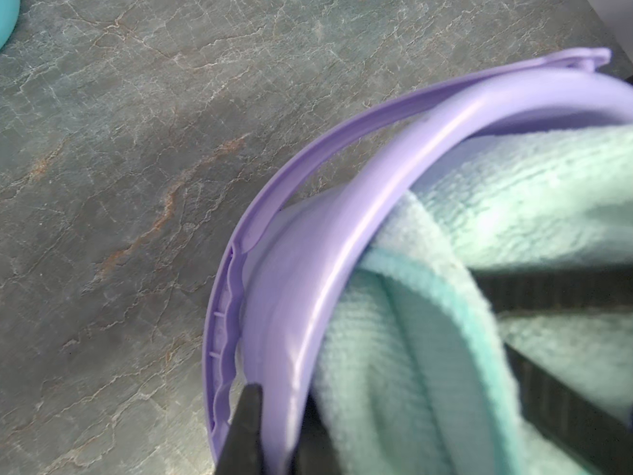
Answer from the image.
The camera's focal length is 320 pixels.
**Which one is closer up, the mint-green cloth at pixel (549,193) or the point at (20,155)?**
The mint-green cloth at pixel (549,193)

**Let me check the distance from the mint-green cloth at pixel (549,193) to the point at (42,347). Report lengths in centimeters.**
31.1 cm

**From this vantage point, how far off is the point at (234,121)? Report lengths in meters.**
0.301 m

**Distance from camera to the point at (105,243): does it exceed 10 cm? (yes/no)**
Yes

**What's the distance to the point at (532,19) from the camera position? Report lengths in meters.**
0.443 m

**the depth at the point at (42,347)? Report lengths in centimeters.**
22.3 cm

